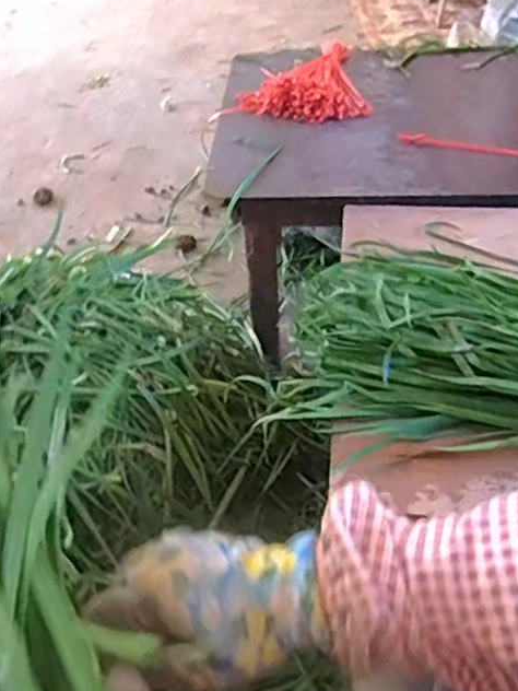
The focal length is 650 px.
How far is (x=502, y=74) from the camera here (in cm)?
106.9

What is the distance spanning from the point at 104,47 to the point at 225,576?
7.491ft

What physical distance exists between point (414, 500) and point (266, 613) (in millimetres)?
238

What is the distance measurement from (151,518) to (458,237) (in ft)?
1.65

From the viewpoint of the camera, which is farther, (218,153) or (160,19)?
(160,19)

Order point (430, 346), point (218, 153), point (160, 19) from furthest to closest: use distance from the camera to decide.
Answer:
1. point (160, 19)
2. point (218, 153)
3. point (430, 346)

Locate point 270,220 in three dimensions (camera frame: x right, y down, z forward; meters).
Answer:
(0.017, -0.181, 0.922)

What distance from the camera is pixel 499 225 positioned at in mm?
808

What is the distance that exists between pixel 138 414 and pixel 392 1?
2188mm

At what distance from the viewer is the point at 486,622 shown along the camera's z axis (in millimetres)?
313

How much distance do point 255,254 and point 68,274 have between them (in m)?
0.29

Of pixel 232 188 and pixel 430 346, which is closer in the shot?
pixel 430 346

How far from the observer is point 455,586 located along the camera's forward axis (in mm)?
317

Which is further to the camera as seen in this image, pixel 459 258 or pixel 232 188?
pixel 232 188

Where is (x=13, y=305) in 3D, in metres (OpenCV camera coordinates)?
(-0.315, -0.052, 0.826)

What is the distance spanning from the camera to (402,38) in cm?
213.8

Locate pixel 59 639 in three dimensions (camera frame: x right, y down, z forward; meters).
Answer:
(-0.076, 0.112, 0.254)

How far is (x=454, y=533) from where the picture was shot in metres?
0.33

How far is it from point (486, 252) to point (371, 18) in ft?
6.14

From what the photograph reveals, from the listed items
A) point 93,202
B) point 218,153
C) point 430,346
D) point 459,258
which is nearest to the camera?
point 430,346

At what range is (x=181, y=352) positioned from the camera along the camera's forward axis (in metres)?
0.84

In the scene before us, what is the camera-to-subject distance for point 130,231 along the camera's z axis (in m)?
1.47

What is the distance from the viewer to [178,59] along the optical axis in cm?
214.4
